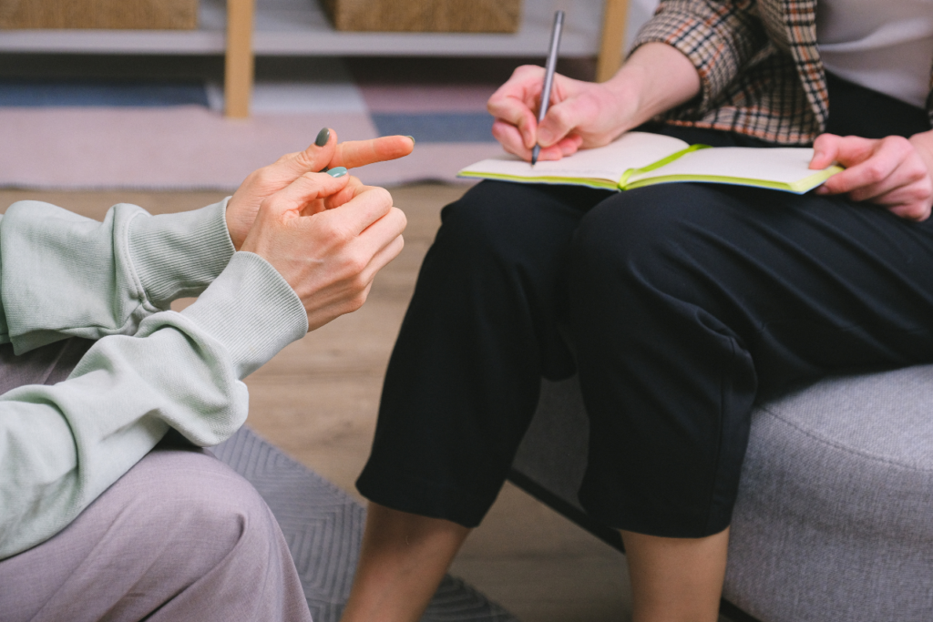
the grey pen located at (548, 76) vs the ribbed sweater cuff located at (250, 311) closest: the ribbed sweater cuff
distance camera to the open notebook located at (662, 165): 115.0 cm
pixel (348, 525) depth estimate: 130.1 cm
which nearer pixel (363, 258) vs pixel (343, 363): pixel (363, 258)
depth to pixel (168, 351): 83.5 cm
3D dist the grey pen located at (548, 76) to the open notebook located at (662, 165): 11.7 cm
